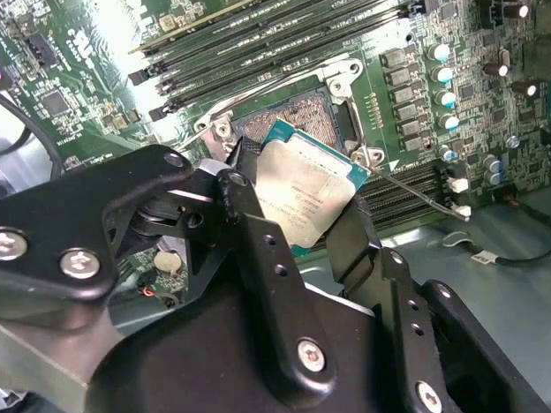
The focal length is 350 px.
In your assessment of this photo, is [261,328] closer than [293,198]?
Yes

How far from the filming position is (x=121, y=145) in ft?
0.711

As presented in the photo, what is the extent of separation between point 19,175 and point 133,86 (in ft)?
0.377

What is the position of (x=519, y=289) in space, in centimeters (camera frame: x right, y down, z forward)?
(13.0, 4.4, 18.4)

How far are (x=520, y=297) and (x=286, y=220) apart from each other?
132 millimetres

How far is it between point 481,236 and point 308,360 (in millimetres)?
202

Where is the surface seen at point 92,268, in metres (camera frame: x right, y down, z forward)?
(-0.033, 0.011, 0.063)

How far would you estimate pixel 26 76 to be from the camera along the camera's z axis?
19.6 centimetres

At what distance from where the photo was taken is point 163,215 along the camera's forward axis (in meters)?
0.106

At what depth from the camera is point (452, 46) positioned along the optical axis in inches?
7.51

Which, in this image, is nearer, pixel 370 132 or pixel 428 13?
pixel 428 13

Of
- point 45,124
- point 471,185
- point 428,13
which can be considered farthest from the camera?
point 471,185

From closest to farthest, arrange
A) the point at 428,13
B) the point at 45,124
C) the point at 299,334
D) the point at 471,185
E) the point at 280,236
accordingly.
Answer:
1. the point at 299,334
2. the point at 280,236
3. the point at 428,13
4. the point at 45,124
5. the point at 471,185

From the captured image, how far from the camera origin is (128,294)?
0.966ft

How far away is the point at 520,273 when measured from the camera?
19.2 centimetres

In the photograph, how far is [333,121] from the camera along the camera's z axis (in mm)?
207

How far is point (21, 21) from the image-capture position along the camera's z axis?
18.1cm

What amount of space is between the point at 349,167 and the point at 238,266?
77 millimetres

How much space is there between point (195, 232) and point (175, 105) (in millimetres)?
120

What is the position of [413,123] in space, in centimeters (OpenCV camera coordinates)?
(8.1, -4.9, 20.4)

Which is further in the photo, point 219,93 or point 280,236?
point 219,93

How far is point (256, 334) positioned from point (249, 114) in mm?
158

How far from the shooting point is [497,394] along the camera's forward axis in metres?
0.087
